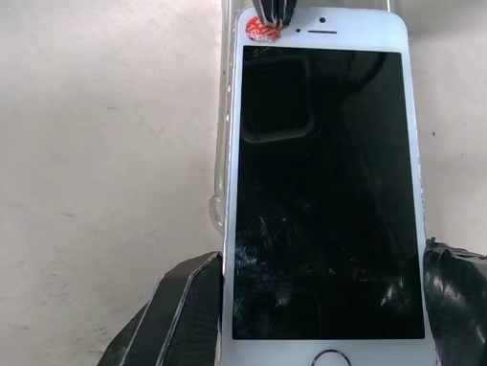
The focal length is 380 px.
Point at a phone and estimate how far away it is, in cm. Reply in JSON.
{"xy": [325, 326], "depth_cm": 9.2}
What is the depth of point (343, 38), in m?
0.112
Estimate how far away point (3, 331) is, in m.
0.103
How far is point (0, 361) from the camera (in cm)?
10.1
